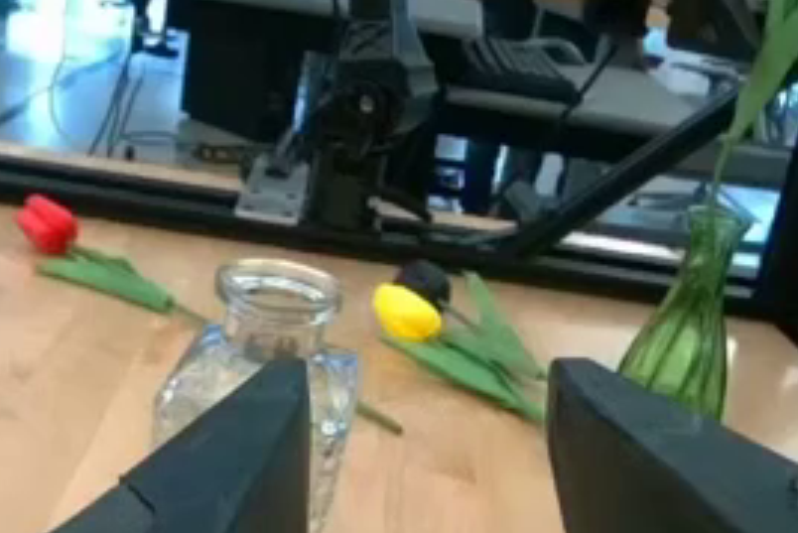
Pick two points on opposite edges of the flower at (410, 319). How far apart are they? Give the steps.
Physical size: about 4.6 cm
Opposite edges: (374, 301), (438, 333)
Size in pixels = sqrt((438 - 374)^2 + (333 - 301)^2) = 72 px
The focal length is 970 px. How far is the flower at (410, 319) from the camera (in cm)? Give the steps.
Distance = focal length * physical size / size in pixels = 970 * 4.6 / 72 = 62.0 cm
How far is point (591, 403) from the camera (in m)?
0.09
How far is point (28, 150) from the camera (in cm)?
86.8
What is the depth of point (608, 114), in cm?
124.3
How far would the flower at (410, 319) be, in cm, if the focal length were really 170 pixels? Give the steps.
Distance = focal length * physical size / size in pixels = 170 * 4.6 / 72 = 10.9 cm
